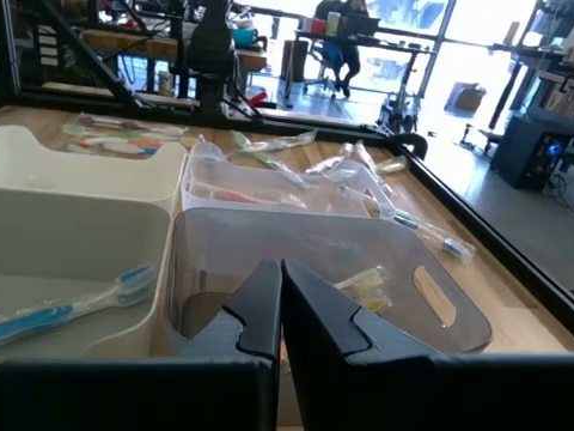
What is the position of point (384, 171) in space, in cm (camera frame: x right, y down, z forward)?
(16.1, -7.3, 67.3)

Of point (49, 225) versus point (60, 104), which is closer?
point (49, 225)

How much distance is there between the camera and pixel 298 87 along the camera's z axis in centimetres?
411.2

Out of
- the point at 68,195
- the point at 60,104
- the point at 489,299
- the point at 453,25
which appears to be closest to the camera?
the point at 68,195

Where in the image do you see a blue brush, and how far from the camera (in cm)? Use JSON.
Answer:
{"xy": [49, 314], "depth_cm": 25.7}

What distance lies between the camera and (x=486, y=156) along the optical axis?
12.540ft

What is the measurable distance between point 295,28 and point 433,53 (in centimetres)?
130.6

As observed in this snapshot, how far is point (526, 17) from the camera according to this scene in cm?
366.4

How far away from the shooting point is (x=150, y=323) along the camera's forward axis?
200 mm

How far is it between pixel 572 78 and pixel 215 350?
3.908 metres

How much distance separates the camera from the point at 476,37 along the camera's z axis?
3.768 meters

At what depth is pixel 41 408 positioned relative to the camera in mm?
34

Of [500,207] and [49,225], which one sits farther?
[500,207]

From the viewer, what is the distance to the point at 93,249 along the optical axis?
0.988 feet

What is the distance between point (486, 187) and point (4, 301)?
11.083 ft

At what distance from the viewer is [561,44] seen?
356.4cm

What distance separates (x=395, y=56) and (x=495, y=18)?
89.4 centimetres

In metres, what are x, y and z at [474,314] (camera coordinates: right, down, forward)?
(0.118, 0.063, 0.260)
